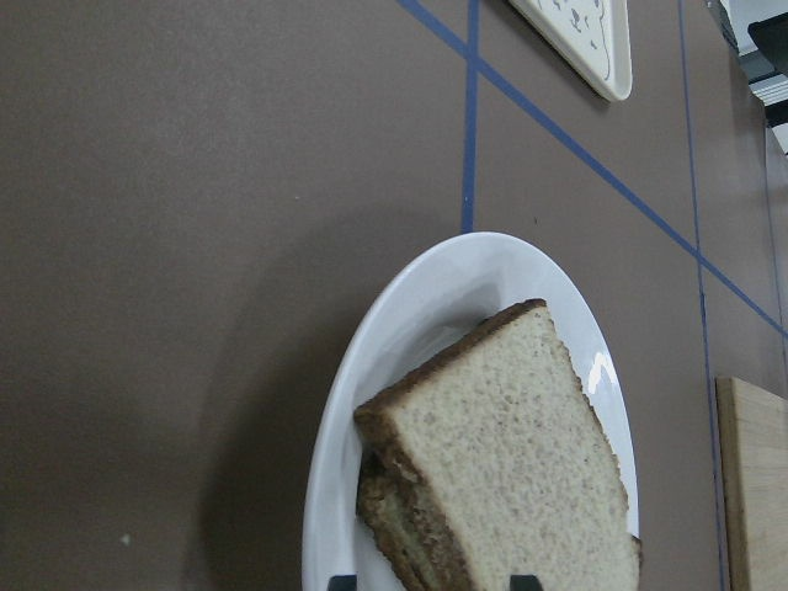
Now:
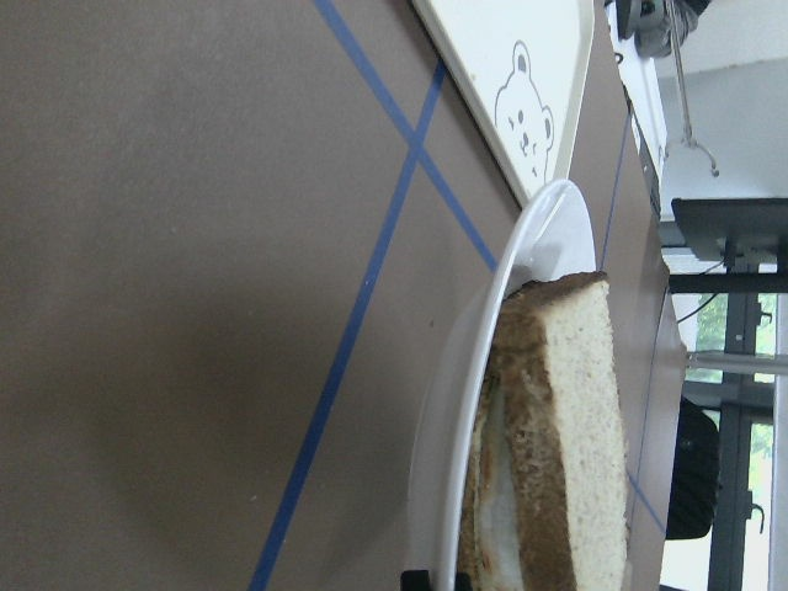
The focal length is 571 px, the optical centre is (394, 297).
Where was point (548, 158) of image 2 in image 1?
[603, 27]
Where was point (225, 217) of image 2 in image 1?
[335, 177]
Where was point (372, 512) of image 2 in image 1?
hidden
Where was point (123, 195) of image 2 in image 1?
[253, 182]
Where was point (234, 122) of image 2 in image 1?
[315, 91]
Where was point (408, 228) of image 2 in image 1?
[488, 139]
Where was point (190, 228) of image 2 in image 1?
[311, 195]
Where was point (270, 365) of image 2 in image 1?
hidden
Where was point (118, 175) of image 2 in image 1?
[245, 167]
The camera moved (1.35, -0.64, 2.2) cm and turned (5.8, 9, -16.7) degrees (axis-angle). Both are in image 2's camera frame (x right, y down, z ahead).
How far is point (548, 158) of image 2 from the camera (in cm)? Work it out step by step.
Match in image 1: (603, 27)
Lens distortion: small
With the camera's turn undone = (603, 27) rotated by (-5.8, -9, 16.7) degrees = (556, 158)
Disparity in x = 556 - 548 = 8 px, too small to triangulate
Estimated depth: about 49.4 cm
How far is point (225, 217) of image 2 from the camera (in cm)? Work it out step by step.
Match in image 1: (335, 177)
Lens distortion: small
With the camera's turn undone = (335, 177) rotated by (-5.8, -9, 16.7) degrees = (275, 209)
Disparity in x = 275 - 225 = 50 px
Pixels from centre = 275 - 394 = -119 px
Depth = (focal length * move right - pixels from centre * move ahead) / disparity = (571 * 1.35 - (-119) * 2.2) / 50 = (770.85 - (-261.8)) / 50 = 1032.65 / 50 = 20.7 cm
